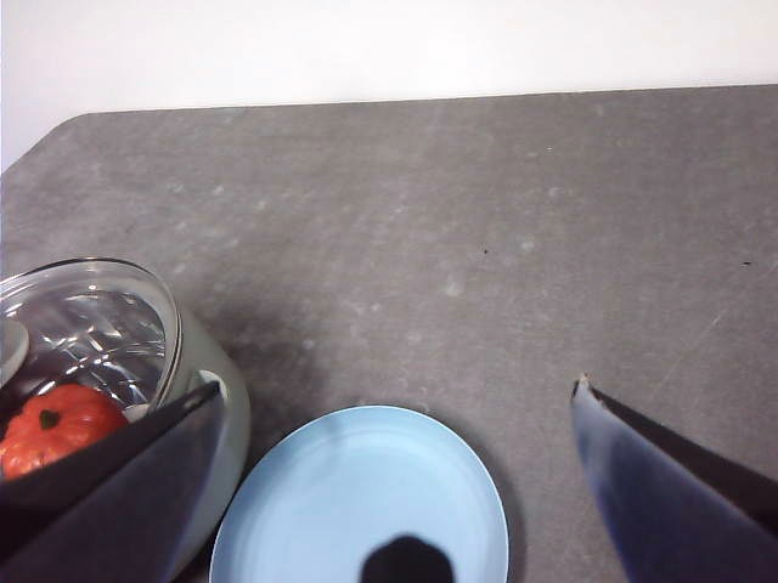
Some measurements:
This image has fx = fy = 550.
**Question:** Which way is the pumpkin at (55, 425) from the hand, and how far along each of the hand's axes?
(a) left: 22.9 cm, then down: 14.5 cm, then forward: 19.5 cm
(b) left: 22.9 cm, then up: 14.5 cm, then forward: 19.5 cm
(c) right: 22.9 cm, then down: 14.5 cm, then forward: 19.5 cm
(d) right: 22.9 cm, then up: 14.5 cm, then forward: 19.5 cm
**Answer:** (a)

